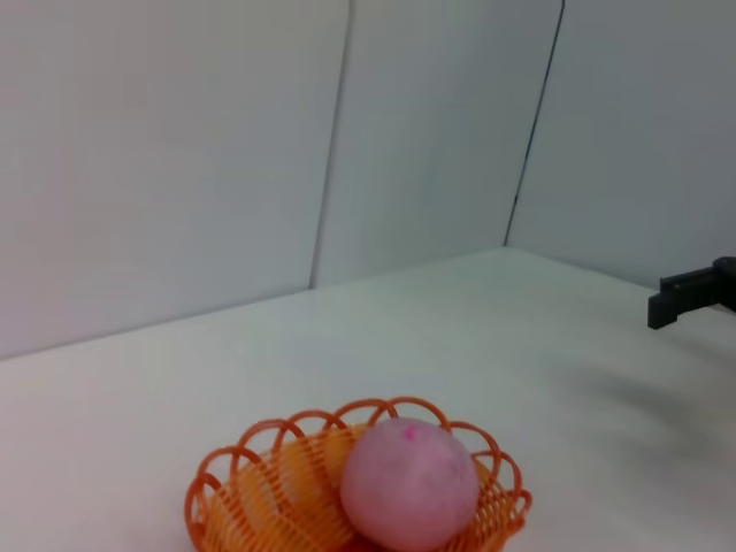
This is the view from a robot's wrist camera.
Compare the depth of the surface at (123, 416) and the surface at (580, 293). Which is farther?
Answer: The surface at (580, 293)
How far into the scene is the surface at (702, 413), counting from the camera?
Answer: 53.7 centimetres
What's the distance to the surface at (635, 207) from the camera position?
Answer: 85.8 centimetres
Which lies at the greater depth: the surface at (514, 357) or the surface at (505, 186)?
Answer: The surface at (505, 186)
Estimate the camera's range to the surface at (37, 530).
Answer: 31.1 centimetres
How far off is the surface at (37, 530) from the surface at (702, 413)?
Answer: 46.1 centimetres
